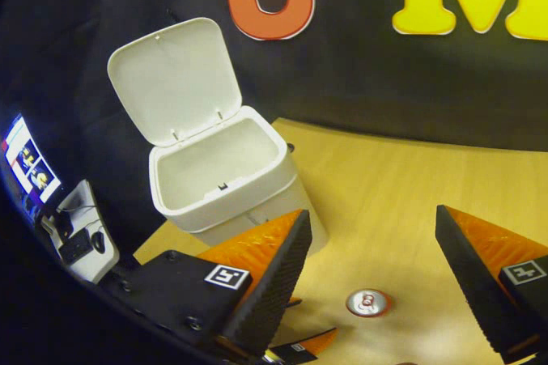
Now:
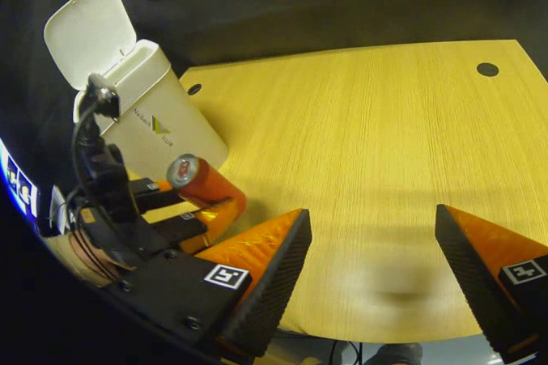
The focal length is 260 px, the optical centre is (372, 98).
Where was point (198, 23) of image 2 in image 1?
[307, 81]
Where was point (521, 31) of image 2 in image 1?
out of view
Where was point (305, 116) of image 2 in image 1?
[421, 222]
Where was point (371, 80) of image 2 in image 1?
[491, 189]
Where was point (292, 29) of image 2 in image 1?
[419, 117]
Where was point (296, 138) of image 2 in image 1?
[409, 246]
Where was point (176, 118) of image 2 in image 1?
hidden
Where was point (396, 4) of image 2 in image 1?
[536, 114]
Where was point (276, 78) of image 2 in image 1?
[387, 165]
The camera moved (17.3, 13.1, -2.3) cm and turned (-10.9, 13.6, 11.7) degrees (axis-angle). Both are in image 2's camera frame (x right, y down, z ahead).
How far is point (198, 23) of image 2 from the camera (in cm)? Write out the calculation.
Same point in image 1: (307, 81)
Lens distortion: too large to triangulate
Depth by eye ≈ 60.4 cm
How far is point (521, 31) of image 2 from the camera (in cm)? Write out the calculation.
Same point in image 1: out of view, so can't triangulate
Depth by eye ≈ 60.7 cm
